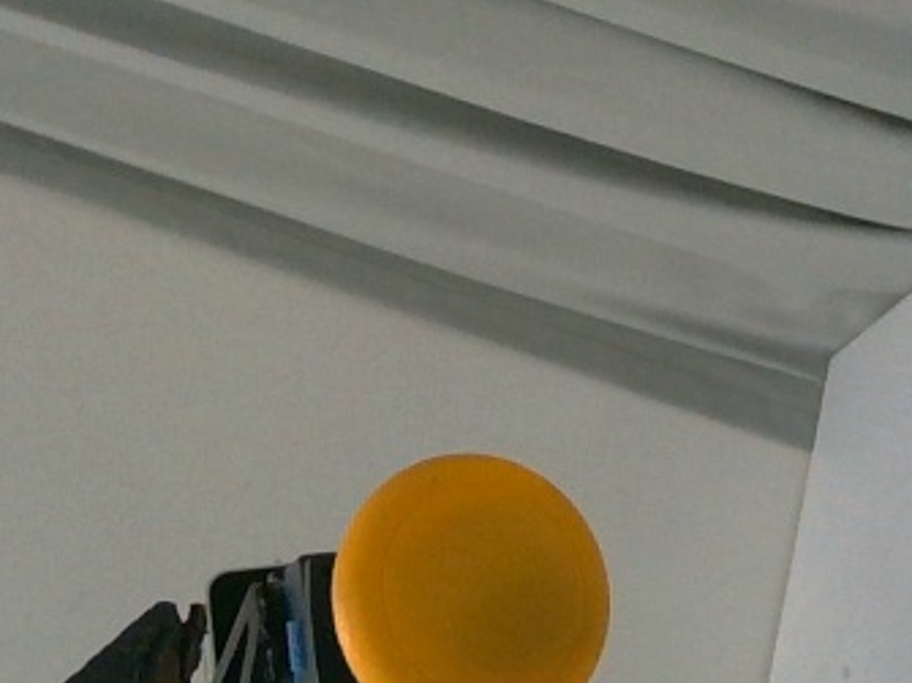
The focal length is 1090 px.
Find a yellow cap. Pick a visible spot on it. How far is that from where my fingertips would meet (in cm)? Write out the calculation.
Where the fingertips would meet: at (588, 607), depth: about 10.0 cm
Yellow cap: at (466, 580), depth: about 13.9 cm
Forward = object depth - fingertip depth = 13.9 - 10.0 = 3.9 cm
Right of the fingertips: about -1.2 cm
Down from the fingertips: about 0.5 cm
Straight-line distance = sqrt(forward^2 + right^2 + down^2) = sqrt(3.9^2 + (-1.2)^2 + 0.5^2) = 4.1 cm
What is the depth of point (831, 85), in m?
0.629
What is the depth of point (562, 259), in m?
0.897
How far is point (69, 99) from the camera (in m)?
0.837
